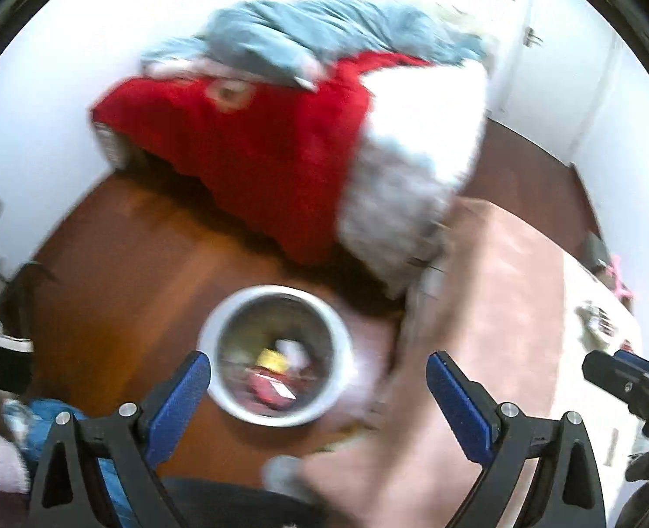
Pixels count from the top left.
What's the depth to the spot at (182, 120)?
0.635 m
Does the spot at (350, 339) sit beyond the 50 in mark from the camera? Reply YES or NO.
NO
